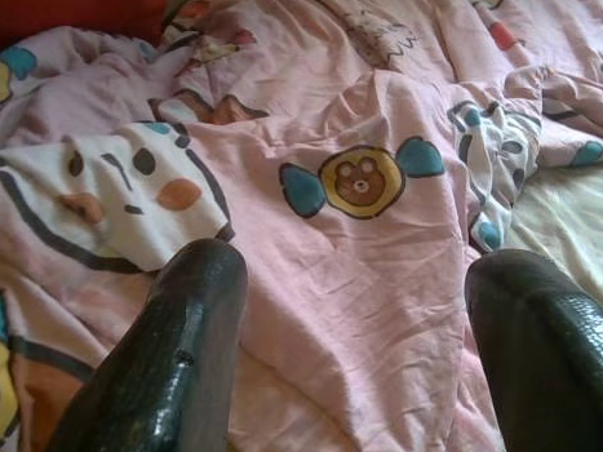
Along the camera's viewing axis, the blanket at pixel (344, 191) is 17.9 in out.
The spot at pixel (65, 391) lies at roughly 11.9 in from the camera.
The distance between the lens and the spot at pixel (62, 1) is 21.2 in.
From where the picture was taken, the spot at pixel (486, 292) is about 3.7 in away.
